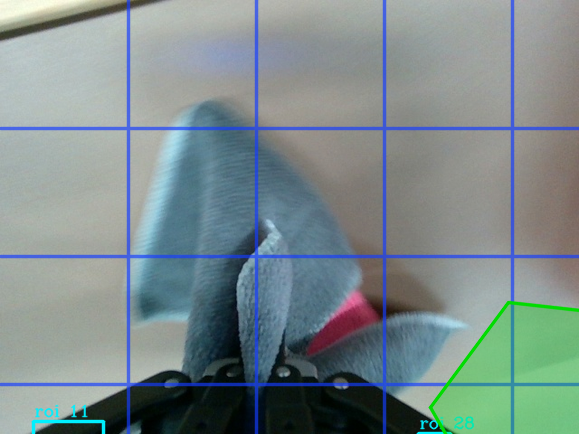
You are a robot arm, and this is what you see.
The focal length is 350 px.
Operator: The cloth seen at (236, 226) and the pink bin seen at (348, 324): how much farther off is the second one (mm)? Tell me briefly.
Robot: Looks like 53 mm.
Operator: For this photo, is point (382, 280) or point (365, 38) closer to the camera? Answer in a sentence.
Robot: It looks like point (365, 38) is nearer.
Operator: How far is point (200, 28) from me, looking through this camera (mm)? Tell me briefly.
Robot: Roughly 147 mm.
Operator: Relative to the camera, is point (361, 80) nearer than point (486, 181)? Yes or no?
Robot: Yes
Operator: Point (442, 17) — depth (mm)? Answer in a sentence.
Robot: It's roughly 162 mm from the lens.
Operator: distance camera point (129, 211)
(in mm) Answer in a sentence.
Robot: It's roughly 176 mm from the lens.
